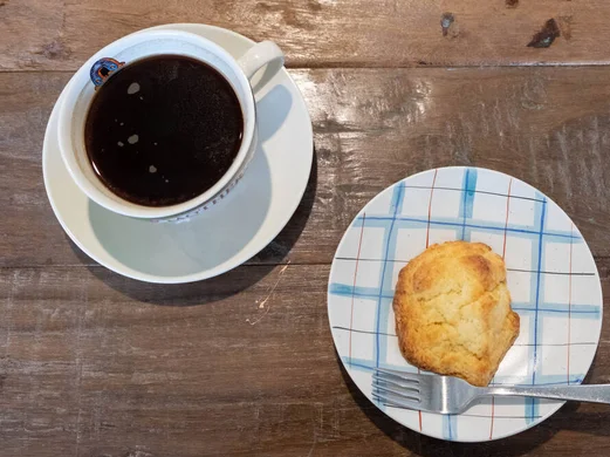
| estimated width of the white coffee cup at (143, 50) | 10.4 cm |
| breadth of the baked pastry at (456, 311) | 6.7 cm |
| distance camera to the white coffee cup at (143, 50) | 51.8 cm |
